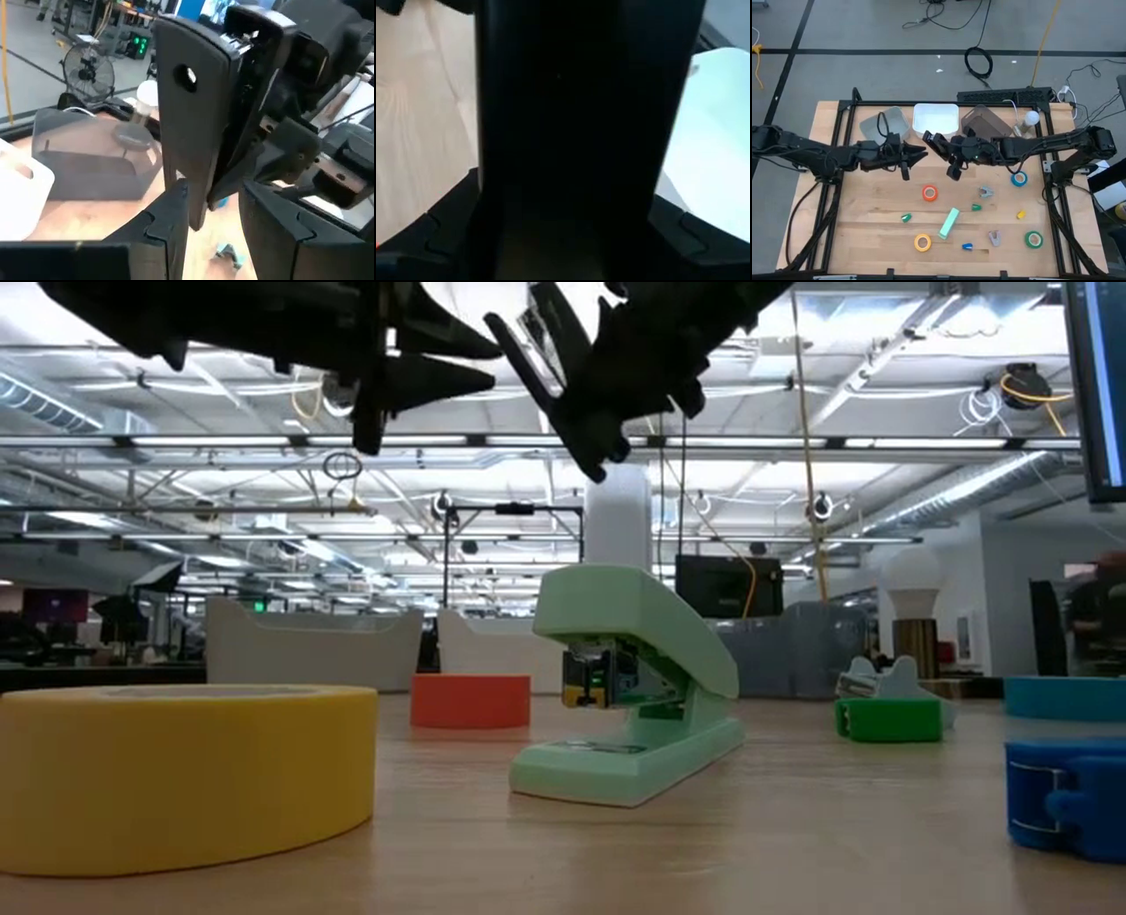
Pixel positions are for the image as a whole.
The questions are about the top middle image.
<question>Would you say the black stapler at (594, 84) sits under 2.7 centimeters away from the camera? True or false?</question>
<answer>false</answer>
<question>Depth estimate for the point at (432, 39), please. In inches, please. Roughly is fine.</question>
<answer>It's roughly 17 inches from the lens.</answer>
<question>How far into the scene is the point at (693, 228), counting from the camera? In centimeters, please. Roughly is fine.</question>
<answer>Estimated at 7 centimeters.</answer>
